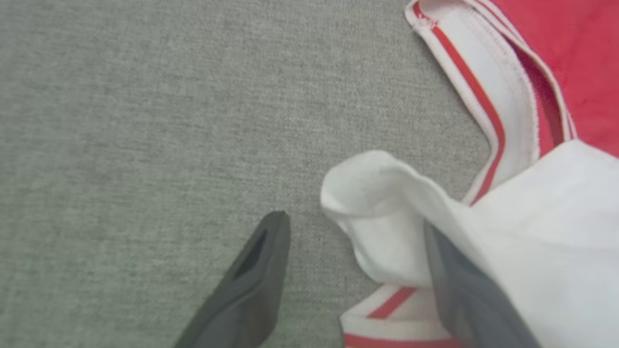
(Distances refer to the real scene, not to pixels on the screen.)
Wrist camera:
point-to-point distance point x=335, y=251–point x=113, y=276	5.9 centimetres
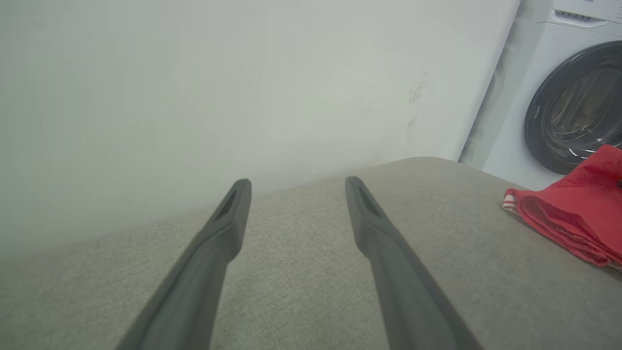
point-to-point distance point x=231, y=90–point x=449, y=23	61.6 centimetres
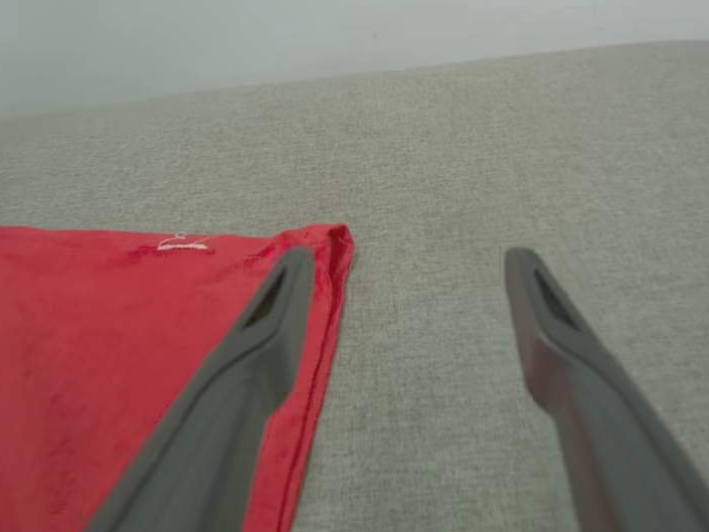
point-to-point distance point x=228, y=126–point x=614, y=62	27.2 centimetres
